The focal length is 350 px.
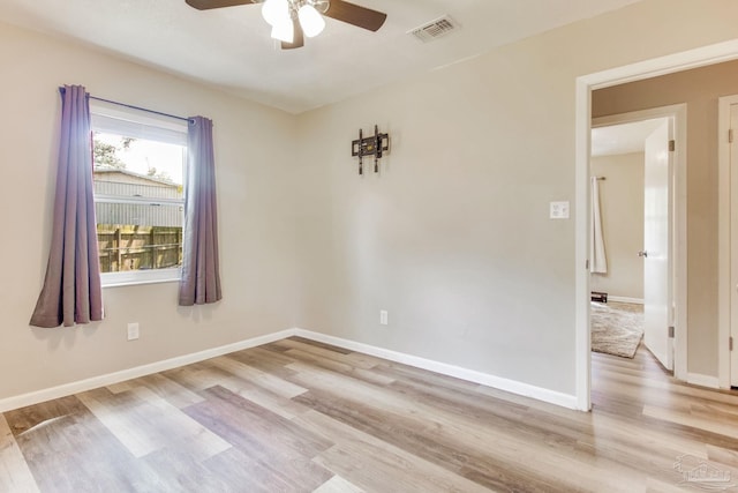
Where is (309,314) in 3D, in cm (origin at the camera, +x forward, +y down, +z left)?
(393, 77, 67)

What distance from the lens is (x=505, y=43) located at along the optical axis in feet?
8.16

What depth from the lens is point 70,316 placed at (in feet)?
7.82

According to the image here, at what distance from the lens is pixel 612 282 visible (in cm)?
618

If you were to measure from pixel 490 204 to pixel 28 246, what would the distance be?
10.6ft

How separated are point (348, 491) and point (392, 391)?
103 centimetres

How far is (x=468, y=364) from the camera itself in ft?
9.02

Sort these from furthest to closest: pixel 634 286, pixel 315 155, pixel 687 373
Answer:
pixel 634 286 > pixel 315 155 > pixel 687 373

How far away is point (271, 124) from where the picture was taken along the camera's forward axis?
379 centimetres

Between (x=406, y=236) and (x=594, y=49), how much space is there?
182cm

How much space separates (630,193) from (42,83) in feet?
25.2

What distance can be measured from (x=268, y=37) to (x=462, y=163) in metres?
1.68

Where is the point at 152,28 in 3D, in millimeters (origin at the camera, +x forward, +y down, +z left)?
(2289, -1438, 1426)

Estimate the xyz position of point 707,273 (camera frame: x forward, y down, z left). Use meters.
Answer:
(2.65, 0.20, -2.59)

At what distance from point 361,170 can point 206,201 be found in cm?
146

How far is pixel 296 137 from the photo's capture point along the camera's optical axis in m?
4.02

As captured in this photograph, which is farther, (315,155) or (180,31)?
(315,155)

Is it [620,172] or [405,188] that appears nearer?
[405,188]

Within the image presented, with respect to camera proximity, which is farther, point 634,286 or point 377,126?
point 634,286

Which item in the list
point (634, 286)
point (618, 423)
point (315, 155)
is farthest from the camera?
point (634, 286)

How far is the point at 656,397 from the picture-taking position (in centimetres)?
243

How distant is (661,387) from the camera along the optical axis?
2.60m

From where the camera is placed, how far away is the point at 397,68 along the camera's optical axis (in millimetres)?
2871
